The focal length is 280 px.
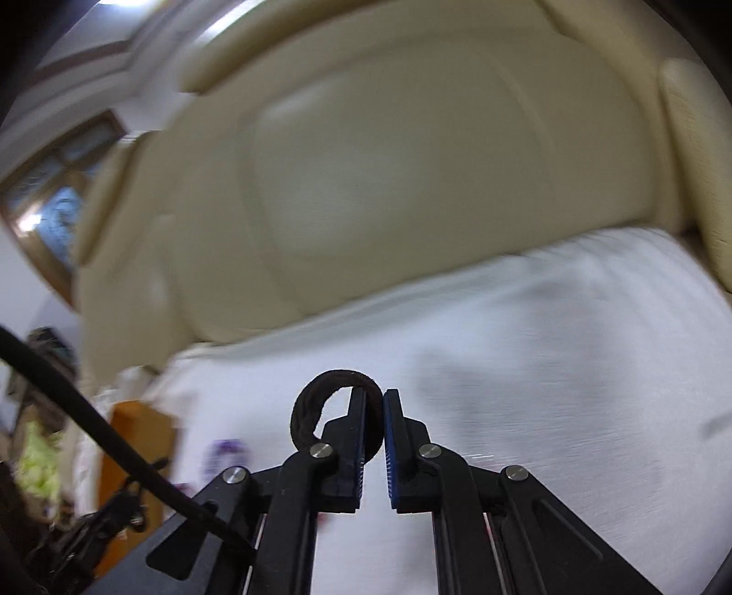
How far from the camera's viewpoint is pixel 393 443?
8.3 centimetres

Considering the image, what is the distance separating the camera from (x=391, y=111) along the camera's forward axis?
0.197 meters

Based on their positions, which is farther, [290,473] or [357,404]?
[357,404]

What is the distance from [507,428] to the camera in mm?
151

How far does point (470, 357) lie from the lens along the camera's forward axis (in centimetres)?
19.3

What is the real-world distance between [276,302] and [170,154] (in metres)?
0.415

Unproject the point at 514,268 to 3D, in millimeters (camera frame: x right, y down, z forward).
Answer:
(127, -47, 222)

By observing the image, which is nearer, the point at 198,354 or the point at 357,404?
the point at 357,404

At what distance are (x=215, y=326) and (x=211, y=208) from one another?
16.1 centimetres

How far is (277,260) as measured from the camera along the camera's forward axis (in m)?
0.264

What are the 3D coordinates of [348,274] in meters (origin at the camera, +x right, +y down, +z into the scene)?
(-0.020, -0.045, 0.259)

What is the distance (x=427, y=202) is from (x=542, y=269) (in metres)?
0.116

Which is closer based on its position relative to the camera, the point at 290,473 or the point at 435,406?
the point at 290,473

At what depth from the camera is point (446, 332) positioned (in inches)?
8.54

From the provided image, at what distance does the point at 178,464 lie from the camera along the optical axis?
0.836ft

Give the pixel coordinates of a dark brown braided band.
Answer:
(316, 403)

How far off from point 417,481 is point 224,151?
37.5 centimetres

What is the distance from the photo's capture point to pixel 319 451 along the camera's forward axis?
3.03 inches
